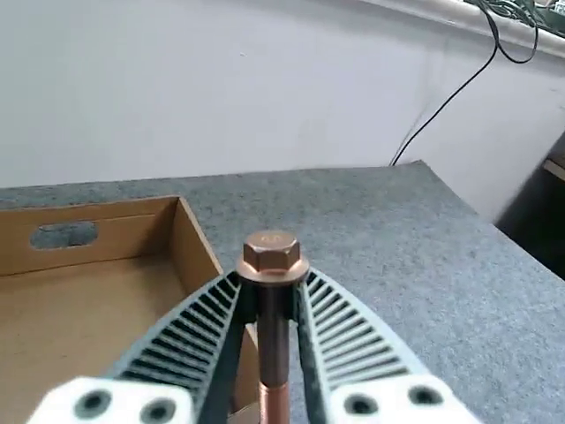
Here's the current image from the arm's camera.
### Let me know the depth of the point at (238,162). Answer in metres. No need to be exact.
0.52 m

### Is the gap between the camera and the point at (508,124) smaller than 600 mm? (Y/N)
N

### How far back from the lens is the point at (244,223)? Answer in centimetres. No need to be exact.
45 cm

